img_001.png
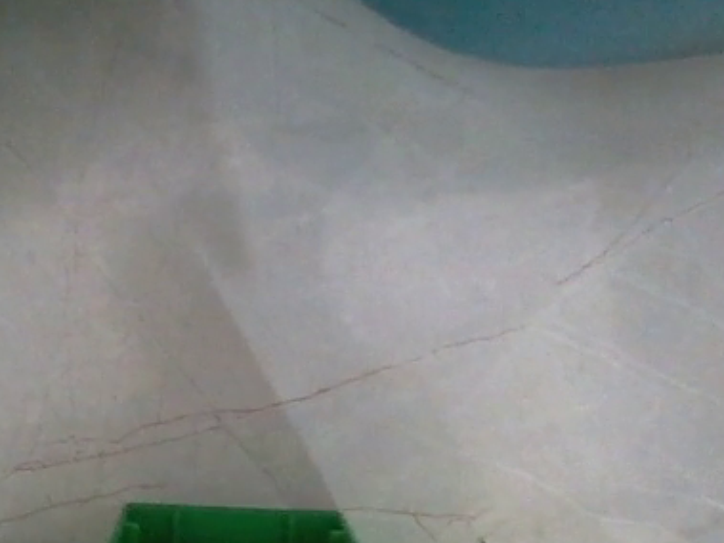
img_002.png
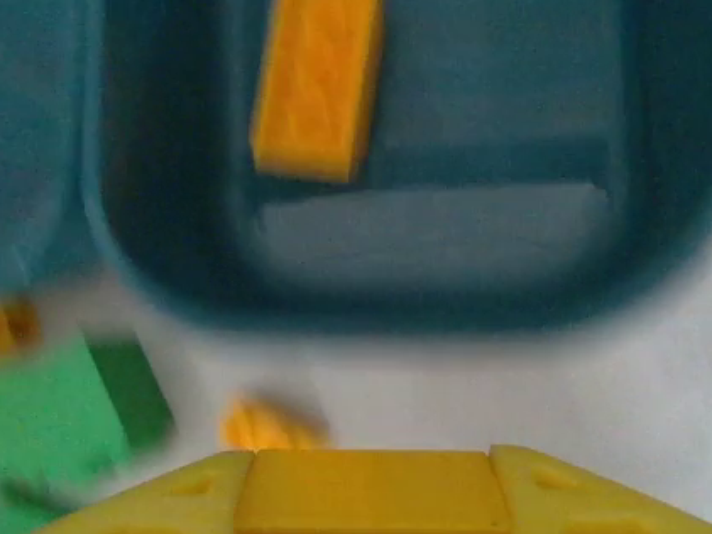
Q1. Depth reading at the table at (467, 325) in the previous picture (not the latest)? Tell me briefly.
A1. Around 10.9 cm.

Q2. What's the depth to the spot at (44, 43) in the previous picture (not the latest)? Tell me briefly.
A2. Estimated at 9.8 cm.

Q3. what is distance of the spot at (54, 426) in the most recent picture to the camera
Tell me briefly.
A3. Depth: 21.0 cm.

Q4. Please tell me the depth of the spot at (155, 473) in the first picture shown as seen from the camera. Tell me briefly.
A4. Maybe 10.1 cm.

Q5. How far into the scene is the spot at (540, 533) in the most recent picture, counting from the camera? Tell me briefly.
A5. Approximately 6.9 cm.

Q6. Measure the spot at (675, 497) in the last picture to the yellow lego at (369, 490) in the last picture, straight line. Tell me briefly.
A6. approx 16.1 cm

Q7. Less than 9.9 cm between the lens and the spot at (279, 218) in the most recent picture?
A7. no

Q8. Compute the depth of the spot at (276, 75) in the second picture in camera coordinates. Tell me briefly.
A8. 20.9 cm.

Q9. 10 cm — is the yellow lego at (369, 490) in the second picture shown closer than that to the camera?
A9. yes

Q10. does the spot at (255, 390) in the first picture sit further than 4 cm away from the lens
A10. yes

